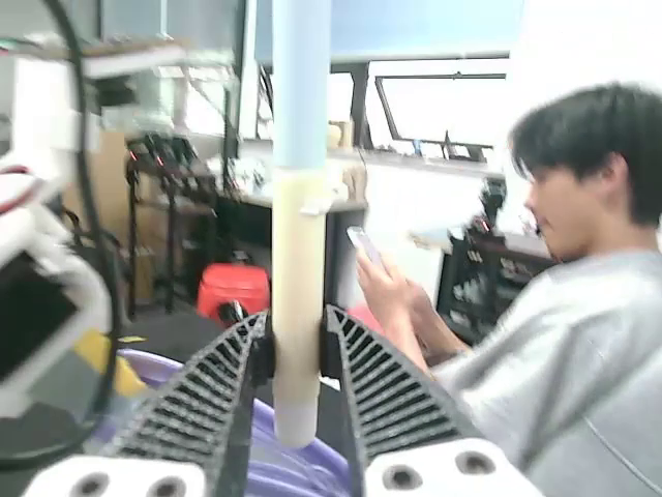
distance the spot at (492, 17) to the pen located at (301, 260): 227 centimetres
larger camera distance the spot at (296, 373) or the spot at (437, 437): The spot at (296, 373)
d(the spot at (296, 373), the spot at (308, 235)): 4 centimetres
